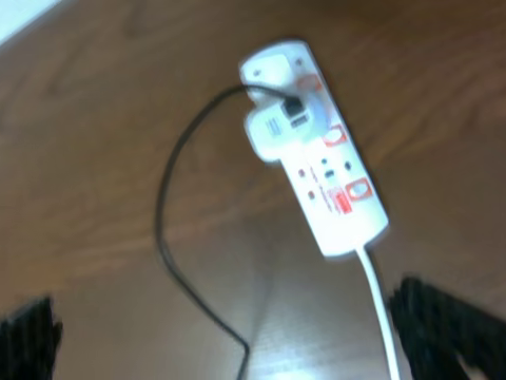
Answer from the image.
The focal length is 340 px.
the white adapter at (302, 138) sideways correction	Right: 7.6 cm.
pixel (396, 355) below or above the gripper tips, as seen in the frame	Below.
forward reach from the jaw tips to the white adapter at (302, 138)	21.0 cm.
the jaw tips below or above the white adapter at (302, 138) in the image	Below.
